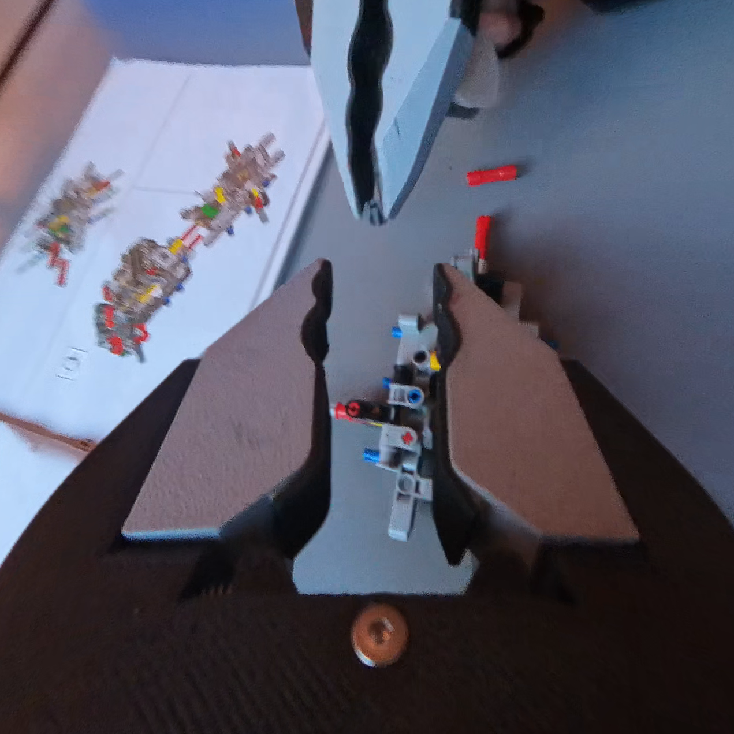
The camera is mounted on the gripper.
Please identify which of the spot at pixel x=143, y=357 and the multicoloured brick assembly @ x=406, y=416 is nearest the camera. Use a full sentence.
For the spot at pixel x=143, y=357 versus the multicoloured brick assembly @ x=406, y=416, closer to the camera is the multicoloured brick assembly @ x=406, y=416.

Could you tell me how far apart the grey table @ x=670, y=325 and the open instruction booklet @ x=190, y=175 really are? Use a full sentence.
The segment joining the grey table @ x=670, y=325 and the open instruction booklet @ x=190, y=175 has a length of 27.4 centimetres.

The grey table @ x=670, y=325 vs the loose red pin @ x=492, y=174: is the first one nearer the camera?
Yes

